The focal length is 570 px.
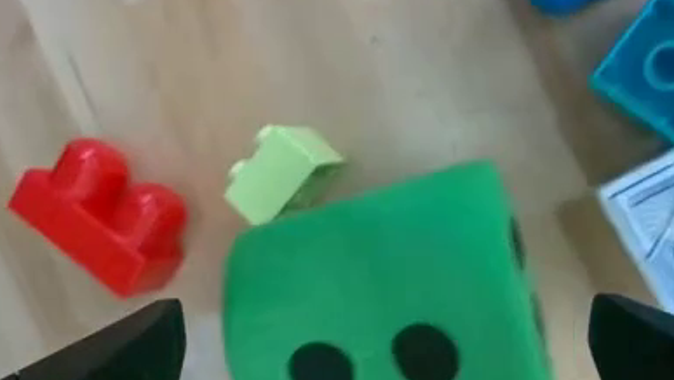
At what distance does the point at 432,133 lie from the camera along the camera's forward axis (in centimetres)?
20.4

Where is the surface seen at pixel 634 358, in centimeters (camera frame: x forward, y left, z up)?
(9.3, -5.1, -2.9)

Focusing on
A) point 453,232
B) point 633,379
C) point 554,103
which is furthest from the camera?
point 554,103

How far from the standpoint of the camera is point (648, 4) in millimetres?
159

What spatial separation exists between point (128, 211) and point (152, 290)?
0.035 meters

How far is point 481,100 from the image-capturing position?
19.8 centimetres

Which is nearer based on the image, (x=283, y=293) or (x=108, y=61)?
(x=283, y=293)

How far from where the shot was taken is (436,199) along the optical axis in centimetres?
13.6

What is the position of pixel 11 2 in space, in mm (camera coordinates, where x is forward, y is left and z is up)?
(256, 142, 82)

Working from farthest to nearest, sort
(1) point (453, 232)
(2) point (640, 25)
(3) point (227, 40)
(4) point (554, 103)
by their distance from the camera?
1. (3) point (227, 40)
2. (4) point (554, 103)
3. (2) point (640, 25)
4. (1) point (453, 232)

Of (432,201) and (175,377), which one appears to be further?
(432,201)

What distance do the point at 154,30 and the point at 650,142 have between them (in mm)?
190

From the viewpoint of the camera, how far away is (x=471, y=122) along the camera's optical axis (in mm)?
200

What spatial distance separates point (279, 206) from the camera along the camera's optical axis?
0.623ft

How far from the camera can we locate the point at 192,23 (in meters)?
0.230

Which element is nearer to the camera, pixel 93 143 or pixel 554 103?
pixel 554 103

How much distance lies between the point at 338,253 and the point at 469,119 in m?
0.088

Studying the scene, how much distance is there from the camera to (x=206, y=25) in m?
0.228

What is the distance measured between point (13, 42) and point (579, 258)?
0.827 ft

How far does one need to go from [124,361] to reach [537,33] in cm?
16.6

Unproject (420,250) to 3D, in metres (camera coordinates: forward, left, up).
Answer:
(0.131, -0.019, -0.014)

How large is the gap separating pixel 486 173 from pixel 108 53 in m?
0.171

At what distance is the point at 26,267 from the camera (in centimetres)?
26.7
